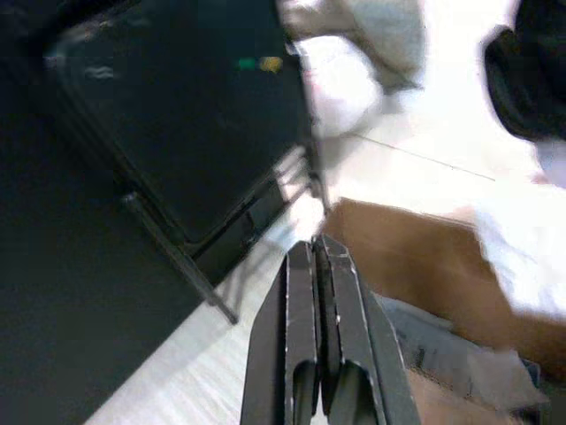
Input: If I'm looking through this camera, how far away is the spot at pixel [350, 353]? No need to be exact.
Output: 0.07 m
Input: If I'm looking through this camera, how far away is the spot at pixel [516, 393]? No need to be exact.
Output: 0.60 m
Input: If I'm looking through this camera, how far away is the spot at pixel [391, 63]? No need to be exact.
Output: 1.18 m
